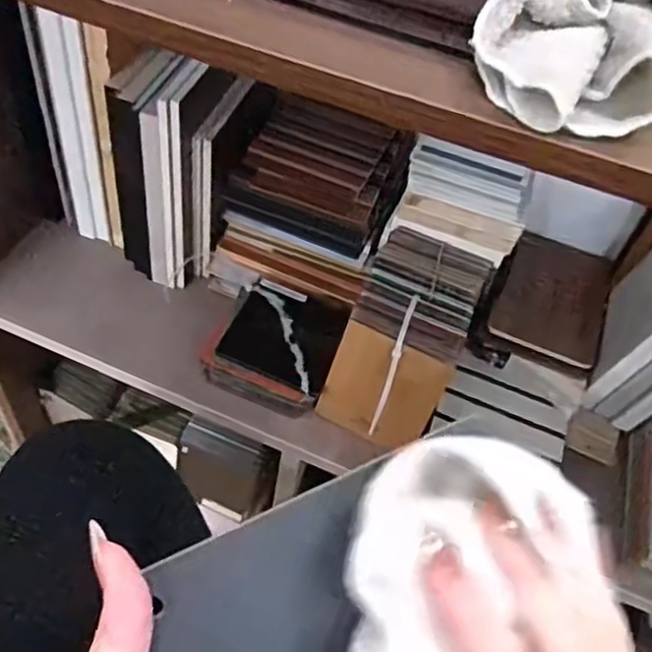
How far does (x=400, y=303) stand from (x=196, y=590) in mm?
337

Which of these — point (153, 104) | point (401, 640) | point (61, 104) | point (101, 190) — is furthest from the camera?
point (101, 190)

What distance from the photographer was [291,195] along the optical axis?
2.106 feet

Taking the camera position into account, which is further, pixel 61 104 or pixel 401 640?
pixel 61 104

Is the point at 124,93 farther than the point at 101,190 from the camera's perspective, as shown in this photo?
No

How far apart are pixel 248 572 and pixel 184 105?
39.1 cm

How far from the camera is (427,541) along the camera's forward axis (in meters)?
0.218

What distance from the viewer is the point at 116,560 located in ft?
0.744

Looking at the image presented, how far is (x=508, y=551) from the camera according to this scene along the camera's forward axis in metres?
0.221

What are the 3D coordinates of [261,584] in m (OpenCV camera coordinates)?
(-0.024, 0.095, 0.246)

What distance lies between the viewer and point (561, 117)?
0.933 ft

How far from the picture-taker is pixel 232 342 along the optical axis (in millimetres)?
593

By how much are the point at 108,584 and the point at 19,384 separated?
2.278ft

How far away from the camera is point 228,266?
26.73 inches

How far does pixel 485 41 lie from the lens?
1.018 feet

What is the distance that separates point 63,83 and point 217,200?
0.173m

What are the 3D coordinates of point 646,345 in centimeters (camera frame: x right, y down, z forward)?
(25.8, 1.5, 56.4)

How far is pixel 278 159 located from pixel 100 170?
0.176m

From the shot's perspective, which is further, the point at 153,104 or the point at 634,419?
the point at 634,419

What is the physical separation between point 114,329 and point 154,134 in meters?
0.226

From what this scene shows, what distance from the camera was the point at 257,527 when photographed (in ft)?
0.806

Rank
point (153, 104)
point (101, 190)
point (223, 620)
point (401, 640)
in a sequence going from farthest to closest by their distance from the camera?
1. point (101, 190)
2. point (153, 104)
3. point (223, 620)
4. point (401, 640)

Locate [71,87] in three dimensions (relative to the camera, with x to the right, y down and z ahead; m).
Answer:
(-0.227, -0.213, 0.561)
